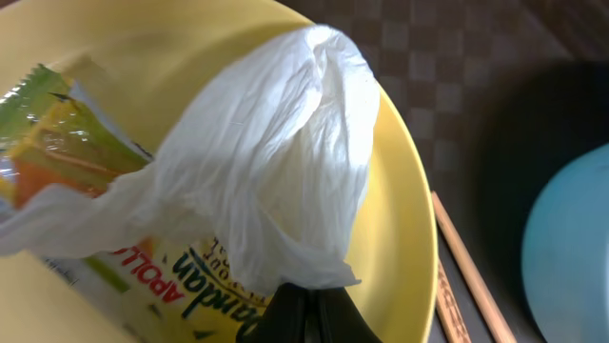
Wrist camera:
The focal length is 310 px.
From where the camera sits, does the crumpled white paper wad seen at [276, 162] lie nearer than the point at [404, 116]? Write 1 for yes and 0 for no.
1
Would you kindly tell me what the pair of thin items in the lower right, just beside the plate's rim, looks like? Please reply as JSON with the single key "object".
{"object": "two thin brown sticks, like chopsticks"}
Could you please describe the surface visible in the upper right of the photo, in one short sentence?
It is a dark brown surface with a checkered or woven pattern.
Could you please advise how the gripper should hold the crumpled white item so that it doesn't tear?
Pinch a thick fold gently
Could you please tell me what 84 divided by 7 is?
Twelve
